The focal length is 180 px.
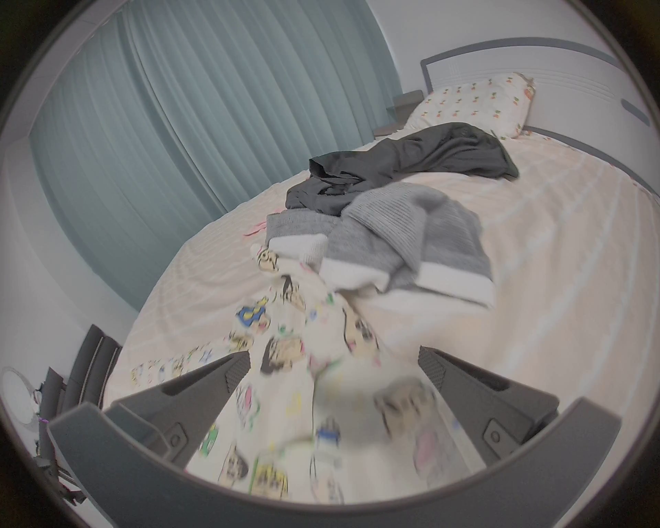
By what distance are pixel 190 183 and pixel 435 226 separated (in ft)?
5.014

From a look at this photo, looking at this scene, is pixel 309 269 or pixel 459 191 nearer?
pixel 309 269

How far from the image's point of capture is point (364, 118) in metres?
1.134

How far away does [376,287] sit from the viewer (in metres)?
0.167

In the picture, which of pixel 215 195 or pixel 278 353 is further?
pixel 215 195

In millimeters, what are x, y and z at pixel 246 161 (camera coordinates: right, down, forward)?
(-579, -721, 1068)

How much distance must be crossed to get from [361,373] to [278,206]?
584 mm

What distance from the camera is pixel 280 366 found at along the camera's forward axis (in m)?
0.151

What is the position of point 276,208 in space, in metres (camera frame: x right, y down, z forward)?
(-0.188, -0.198, 0.596)

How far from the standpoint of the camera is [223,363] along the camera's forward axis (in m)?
0.067

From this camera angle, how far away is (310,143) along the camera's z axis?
3.702 feet

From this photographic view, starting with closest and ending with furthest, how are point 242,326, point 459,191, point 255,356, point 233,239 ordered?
point 255,356 < point 242,326 < point 459,191 < point 233,239

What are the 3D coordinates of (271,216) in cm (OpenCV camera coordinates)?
(-10.8, -9.0, 31.5)

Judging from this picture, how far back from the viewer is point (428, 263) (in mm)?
157

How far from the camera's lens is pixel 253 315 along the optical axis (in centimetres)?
22.7

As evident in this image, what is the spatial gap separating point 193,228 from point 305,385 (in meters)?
1.584

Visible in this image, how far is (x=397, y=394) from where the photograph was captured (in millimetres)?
95

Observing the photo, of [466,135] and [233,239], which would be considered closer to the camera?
[466,135]

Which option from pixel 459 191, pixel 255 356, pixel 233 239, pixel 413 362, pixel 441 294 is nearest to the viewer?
pixel 413 362

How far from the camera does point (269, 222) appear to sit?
31.2 centimetres

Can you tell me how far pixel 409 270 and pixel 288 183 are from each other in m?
0.864

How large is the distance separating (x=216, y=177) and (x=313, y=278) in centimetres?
134.5

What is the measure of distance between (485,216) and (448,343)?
206 millimetres
